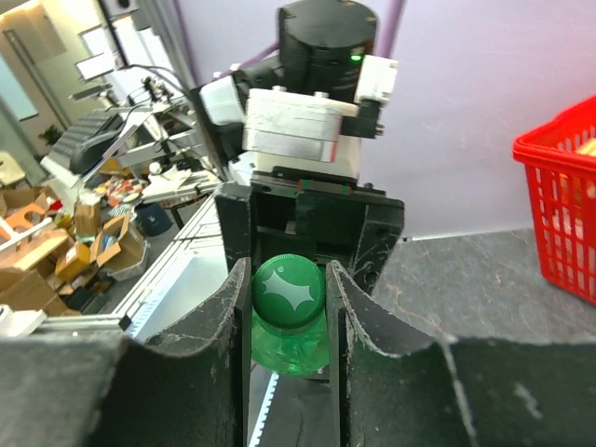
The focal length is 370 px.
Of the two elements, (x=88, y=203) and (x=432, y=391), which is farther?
(x=88, y=203)

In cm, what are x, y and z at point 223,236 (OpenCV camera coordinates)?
(-4.4, 0.7, 22.1)

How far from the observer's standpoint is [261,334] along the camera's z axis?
13.3 centimetres

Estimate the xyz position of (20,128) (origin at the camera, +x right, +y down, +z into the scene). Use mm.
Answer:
(-3811, -1326, 4992)

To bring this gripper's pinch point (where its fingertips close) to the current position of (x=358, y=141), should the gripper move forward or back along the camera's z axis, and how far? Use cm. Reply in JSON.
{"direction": "forward", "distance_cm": 4.8}

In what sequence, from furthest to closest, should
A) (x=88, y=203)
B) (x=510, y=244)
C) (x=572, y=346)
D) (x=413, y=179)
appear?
(x=88, y=203), (x=413, y=179), (x=510, y=244), (x=572, y=346)

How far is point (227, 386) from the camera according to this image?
7.0 cm

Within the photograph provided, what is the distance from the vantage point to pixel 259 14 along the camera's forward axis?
0.660m

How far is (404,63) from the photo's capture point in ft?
2.137

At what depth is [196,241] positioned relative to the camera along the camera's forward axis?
1.041m

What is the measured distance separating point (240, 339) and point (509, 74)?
714 millimetres

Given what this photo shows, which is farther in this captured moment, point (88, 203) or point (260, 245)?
point (88, 203)

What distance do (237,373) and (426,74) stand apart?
0.691 meters

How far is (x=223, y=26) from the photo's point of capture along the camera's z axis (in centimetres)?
68.7

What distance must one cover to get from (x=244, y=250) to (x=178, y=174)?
4.361ft

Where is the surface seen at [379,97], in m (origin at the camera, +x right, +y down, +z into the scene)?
(0.036, -0.056, 0.159)

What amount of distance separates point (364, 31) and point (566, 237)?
1.445 ft

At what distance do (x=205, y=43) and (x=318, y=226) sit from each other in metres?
0.634

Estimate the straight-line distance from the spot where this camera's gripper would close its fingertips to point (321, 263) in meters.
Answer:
0.107

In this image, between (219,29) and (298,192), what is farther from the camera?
(219,29)

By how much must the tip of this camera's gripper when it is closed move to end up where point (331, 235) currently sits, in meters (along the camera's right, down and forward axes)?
(0.024, -0.011, 0.081)

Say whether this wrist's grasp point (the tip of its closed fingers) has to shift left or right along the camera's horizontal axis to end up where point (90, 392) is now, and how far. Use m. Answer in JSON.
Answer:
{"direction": "left", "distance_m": 0.016}

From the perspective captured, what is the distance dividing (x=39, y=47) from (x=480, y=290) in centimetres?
570.6

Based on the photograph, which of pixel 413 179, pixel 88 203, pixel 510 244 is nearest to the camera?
pixel 510 244

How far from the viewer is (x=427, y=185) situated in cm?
76.4

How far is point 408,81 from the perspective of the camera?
666 mm

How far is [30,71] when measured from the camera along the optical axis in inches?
183.08
